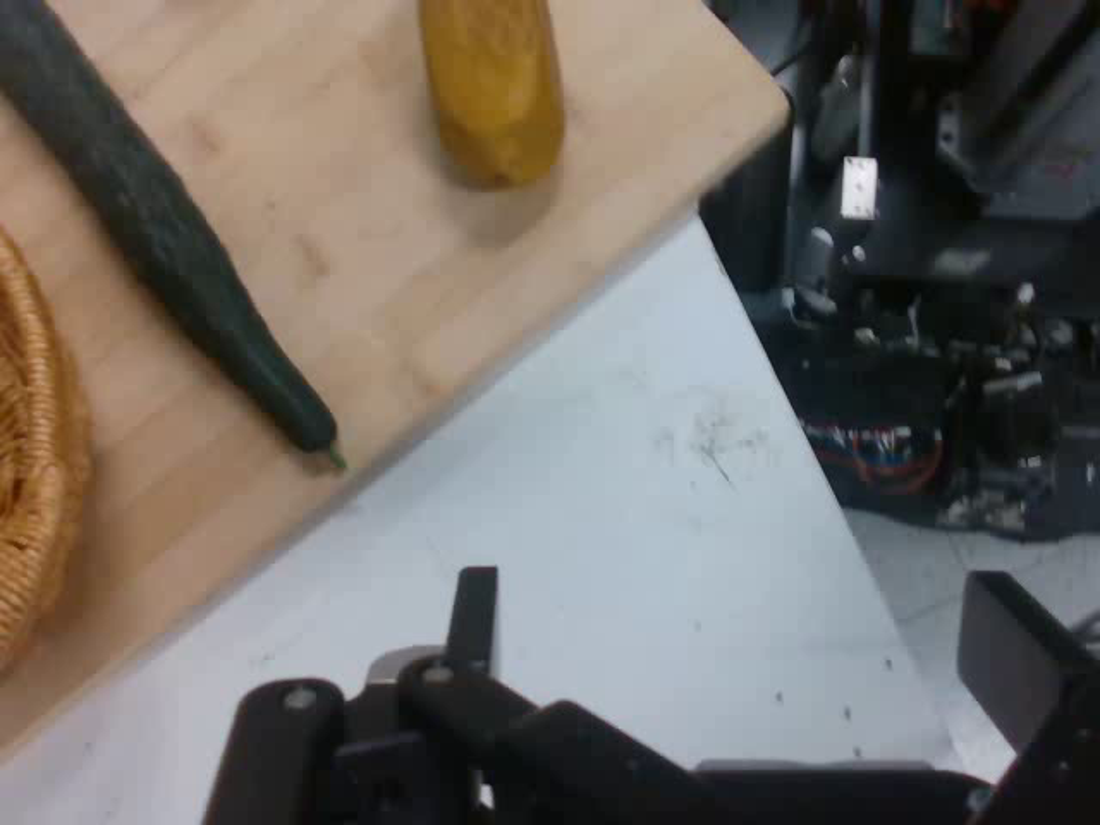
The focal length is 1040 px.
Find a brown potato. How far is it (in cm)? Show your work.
Location: (494, 88)
Opposite edges: (432, 98), (558, 82)
Apparent size = √((558 - 432)² + (98 - 82)²) = 127 px
Real size ≈ 4.7 cm
Distance from the camera = focal length × real size / apparent size = 1040 × 4.7 / 127 = 38.5 cm
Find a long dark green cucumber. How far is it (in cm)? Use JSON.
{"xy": [164, 232], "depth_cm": 40.2}
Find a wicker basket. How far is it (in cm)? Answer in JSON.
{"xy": [35, 483], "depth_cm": 34.4}
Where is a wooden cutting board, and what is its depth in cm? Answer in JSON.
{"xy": [329, 155], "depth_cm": 43.6}
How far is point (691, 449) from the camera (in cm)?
41.7
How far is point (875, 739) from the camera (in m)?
0.393
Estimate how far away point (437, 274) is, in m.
0.426
